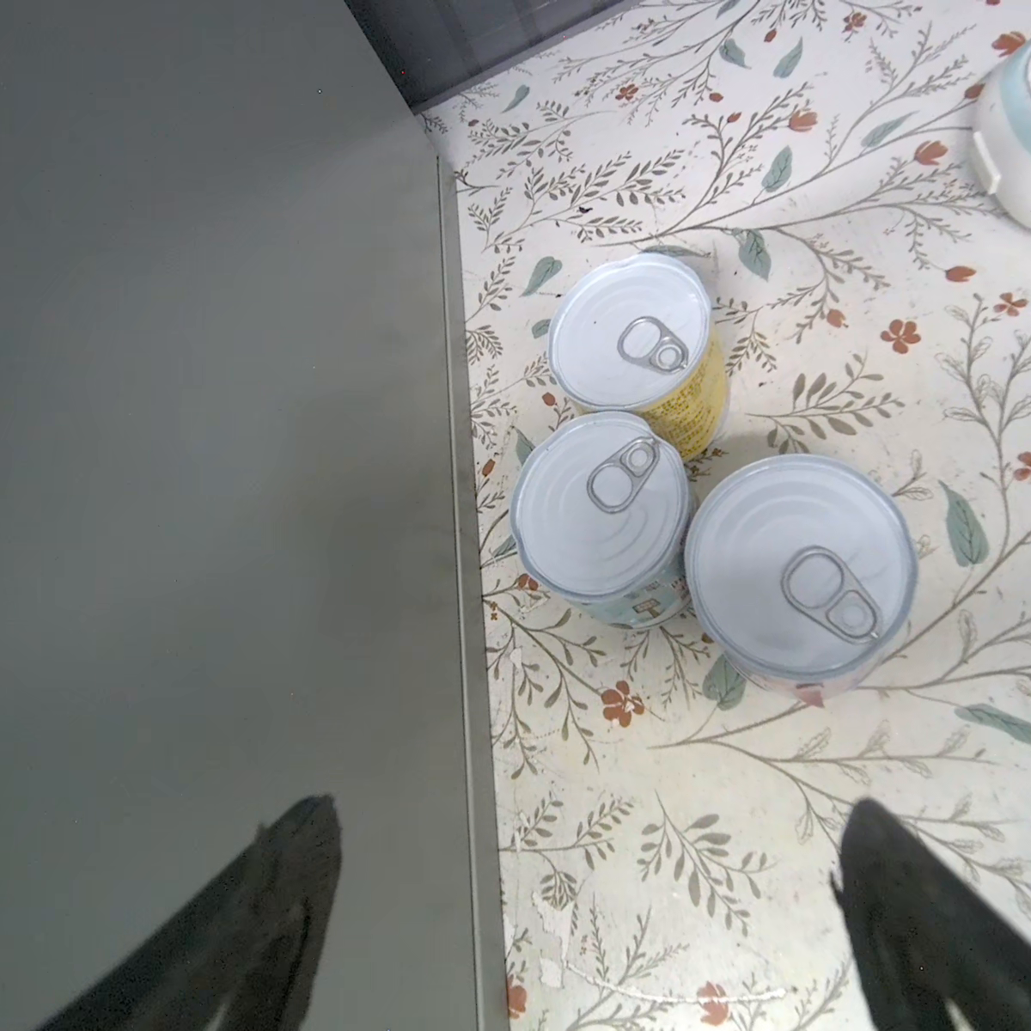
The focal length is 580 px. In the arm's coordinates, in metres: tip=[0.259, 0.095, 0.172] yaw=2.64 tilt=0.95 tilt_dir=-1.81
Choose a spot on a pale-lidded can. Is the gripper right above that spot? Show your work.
Pale-lidded can: pixel (604, 499)
Spot straight below the gripper: (720, 804)
Error right in the picture ~ -0.027 m
Error up in the picture ~ 0.104 m
Picture right, in the arm's axes = (cos(yaw), sin(yaw)) = (cos(2.64), sin(2.64)) = (-0.877, 0.481)
Picture up, in the arm's axes = (-sin(yaw), cos(yaw)) = (-0.481, -0.877)
Move = error right * picture right + error up * picture up = -0.027 * (-0.877, 0.481) + 0.104 * (-0.481, -0.877) = (-0.026, -0.104) m
New position = tip + move = (0.259, 0.095) + (-0.026, -0.104) = (0.233, -0.009) m
Distance to move = sqrt((-0.026)**2 + (-0.104)**2) = 0.107 m
Lined up (within 0.02 m)? 0.107 >= 0.02, so no
